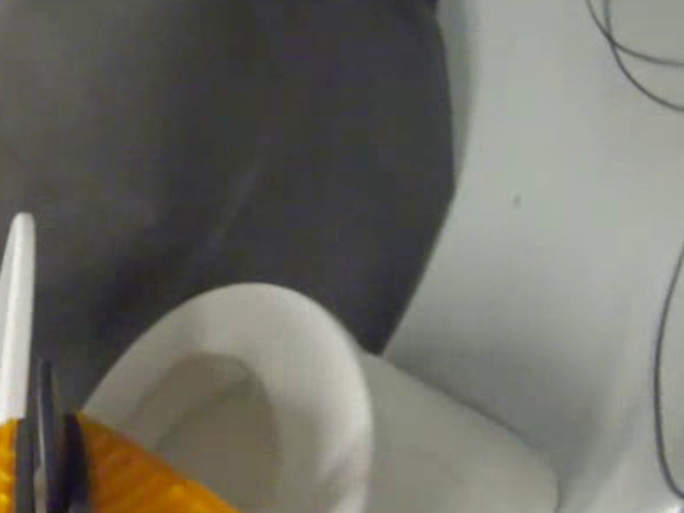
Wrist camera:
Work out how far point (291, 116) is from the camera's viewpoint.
Looks like 0.632 m.
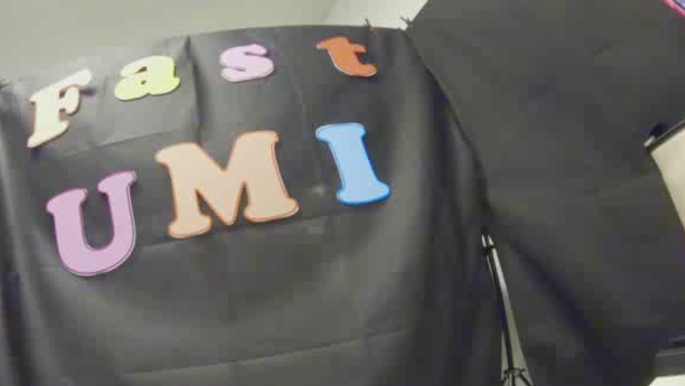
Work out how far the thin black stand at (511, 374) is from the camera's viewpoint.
Looks like 1.104 m.
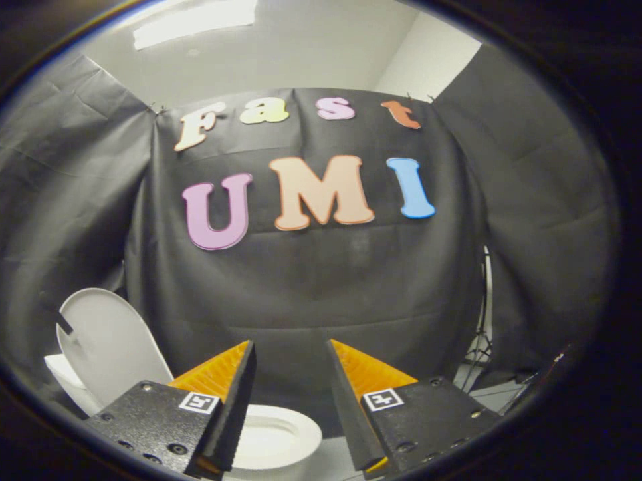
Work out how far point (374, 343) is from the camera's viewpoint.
Looks like 0.637 m.
